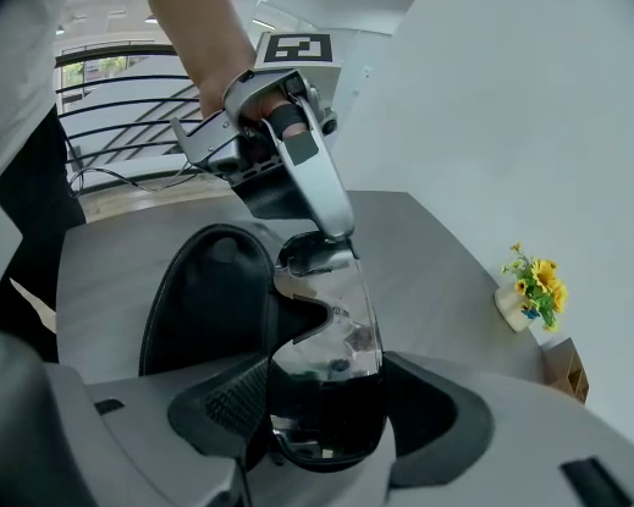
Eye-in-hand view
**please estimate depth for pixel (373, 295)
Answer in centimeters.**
The depth of pixel (373, 295) is 21.3 centimeters.

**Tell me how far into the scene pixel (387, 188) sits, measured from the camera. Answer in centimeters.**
From the viewpoint of this photo, pixel (387, 188) is 68.0 centimeters away.

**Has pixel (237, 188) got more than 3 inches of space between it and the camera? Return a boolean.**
True

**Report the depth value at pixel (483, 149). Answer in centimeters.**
Pixel (483, 149) appears at a camera distance of 40.0 centimeters.

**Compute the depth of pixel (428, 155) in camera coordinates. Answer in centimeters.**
In camera coordinates, pixel (428, 155) has a depth of 53.3 centimeters.

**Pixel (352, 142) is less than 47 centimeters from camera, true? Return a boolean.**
False

